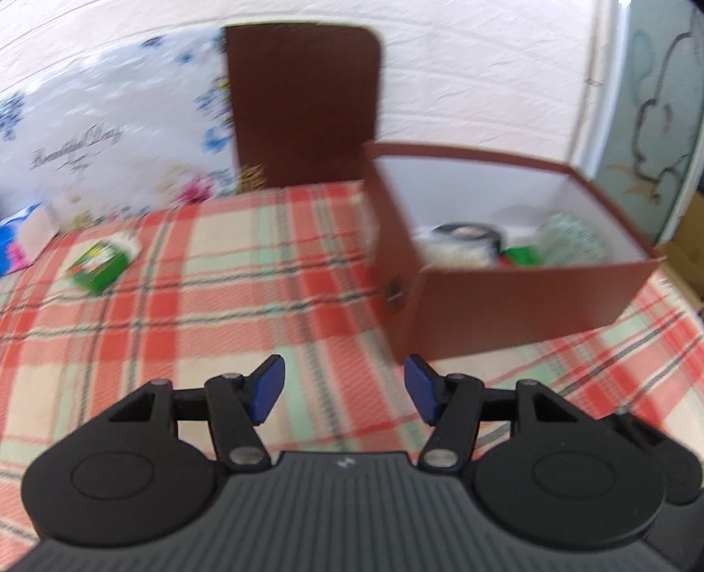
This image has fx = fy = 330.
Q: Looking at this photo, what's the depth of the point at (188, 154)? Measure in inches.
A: Depth: 15.2 inches.
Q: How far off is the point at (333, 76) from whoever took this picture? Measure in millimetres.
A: The point at (333, 76) sits about 372 millimetres away.
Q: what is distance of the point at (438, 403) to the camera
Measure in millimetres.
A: Approximately 92 millimetres.
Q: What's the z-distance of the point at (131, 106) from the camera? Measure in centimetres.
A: Close to 31.5 centimetres.
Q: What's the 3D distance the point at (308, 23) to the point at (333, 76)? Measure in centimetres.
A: It's about 8.3 centimetres.
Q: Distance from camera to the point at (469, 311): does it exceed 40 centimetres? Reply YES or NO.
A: NO
